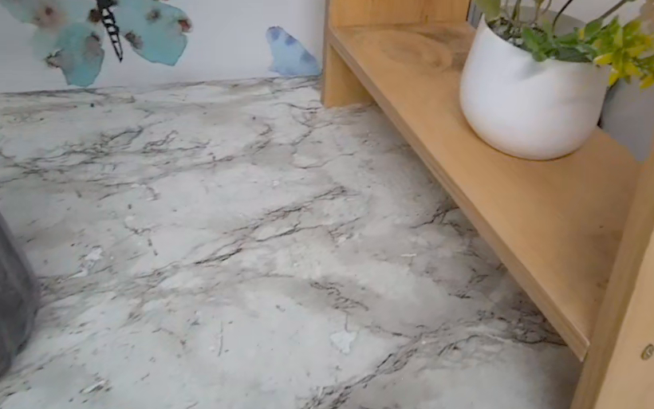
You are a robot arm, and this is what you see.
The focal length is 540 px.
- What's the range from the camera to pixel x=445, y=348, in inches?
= 12.6
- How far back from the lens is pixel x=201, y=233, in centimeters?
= 38.7
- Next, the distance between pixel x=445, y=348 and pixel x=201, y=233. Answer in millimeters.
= 180
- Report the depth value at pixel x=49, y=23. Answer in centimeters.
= 49.6
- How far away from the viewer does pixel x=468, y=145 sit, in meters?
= 0.353
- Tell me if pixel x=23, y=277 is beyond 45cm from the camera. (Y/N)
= N
